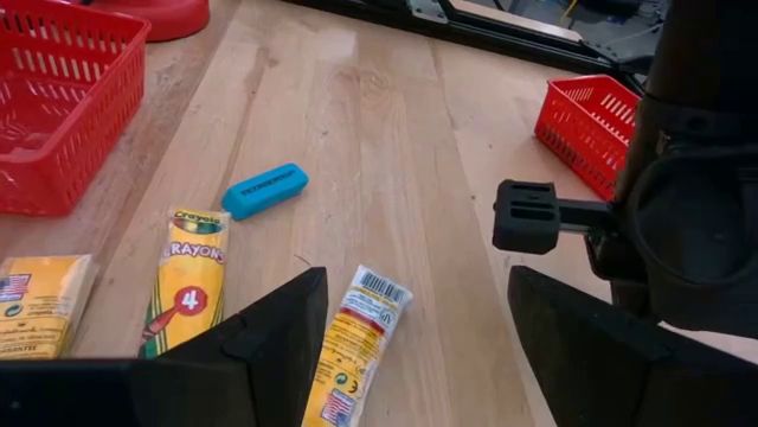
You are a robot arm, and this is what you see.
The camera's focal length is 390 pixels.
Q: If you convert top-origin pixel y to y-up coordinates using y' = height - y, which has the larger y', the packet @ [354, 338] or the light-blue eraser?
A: The light-blue eraser.
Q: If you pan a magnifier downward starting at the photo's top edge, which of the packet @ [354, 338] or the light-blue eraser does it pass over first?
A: The light-blue eraser.
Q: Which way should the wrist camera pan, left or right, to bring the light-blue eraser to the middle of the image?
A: Left.
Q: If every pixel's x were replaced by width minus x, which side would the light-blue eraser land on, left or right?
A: Right.
